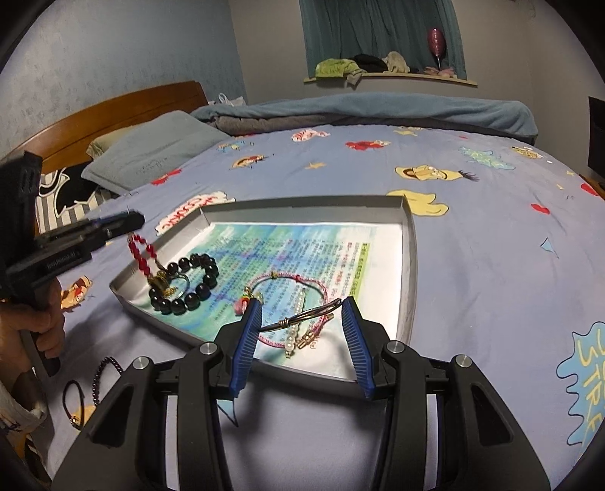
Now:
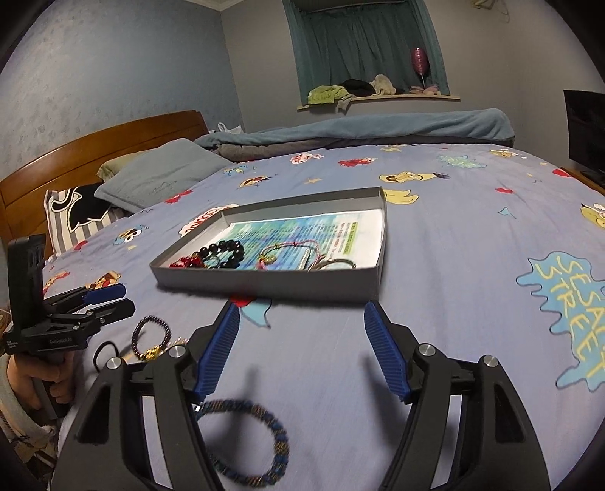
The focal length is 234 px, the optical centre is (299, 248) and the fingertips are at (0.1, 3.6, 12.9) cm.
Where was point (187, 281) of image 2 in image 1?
[146, 319]
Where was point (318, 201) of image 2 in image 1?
[319, 206]
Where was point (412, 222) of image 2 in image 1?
[441, 250]
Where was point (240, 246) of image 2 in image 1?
[214, 265]
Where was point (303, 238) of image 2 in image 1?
[294, 261]
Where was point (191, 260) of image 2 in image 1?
[155, 282]
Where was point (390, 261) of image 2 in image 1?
[412, 325]
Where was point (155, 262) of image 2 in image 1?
[116, 281]
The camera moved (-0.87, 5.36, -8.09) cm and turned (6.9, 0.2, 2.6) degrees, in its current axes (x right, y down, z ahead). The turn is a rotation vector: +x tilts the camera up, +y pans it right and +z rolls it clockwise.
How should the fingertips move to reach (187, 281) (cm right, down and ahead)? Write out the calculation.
Match in image 1: (146, 319)
Lens distortion: too large to triangulate
Depth ~ 24.4 cm
Right of the camera ~ -12.9 cm
Down from the camera ~ 3.8 cm
Offset = (right, down, depth) - fingertips = (-12.9, 3.8, 24.4) - (0.1, 3.6, 12.9) = (-13.0, 0.2, 11.5) cm
If I closed now, would that point be between the fingertips? no
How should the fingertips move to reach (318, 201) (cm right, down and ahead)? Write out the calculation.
Match in image 1: (319, 206)
Lens distortion: small
Corrected for the turn = (319, 206) rotated by (-6.9, -0.2, -2.6) degrees = (317, 234)
Shift in y = 234 - 201 = 33 px
Pixels from centre = 234 - 248 = -14 px
Depth = (focal length * move down - pixels from centre * move ahead) / shift = (234 * 5.36 - (-14) * (-8.09)) / 33 = (1254.24 - 113.26) / 33 = 1140.98 / 33 = 34.6 cm
Right of the camera = (x - centre x) * depth / focal length = (318 - 299) * 34.6 / 234 = 2.8 cm
Down from the camera = (y - centre y) * depth / focal length = (201 - 248) * 34.6 / 234 = -6.9 cm
Offset = (right, down, depth) - fingertips = (2.8, -6.9, 34.6) - (0.1, 3.6, 12.9) = (2.7, -10.5, 21.7) cm
If I closed now, would that point be between the fingertips? no
